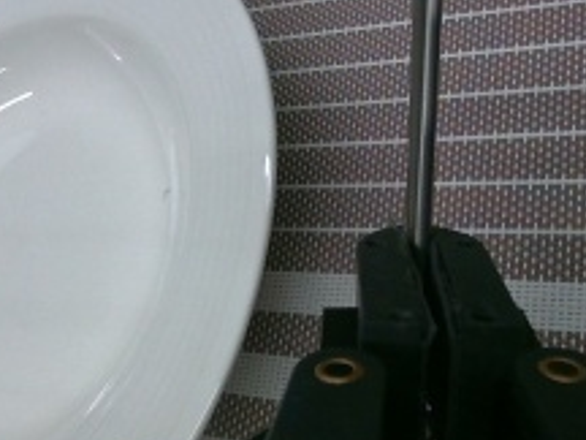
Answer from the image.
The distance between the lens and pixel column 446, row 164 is 15.1 centimeters.
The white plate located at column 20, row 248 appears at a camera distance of 20.4 centimeters.
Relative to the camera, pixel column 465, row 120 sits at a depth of 15.2 centimeters.
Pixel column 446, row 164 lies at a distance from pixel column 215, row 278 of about 6.5 centimeters.
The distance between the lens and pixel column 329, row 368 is 7.2 centimeters.
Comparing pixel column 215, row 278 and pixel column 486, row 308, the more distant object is pixel column 215, row 278.
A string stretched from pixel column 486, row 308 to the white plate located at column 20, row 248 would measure 17.1 centimeters.
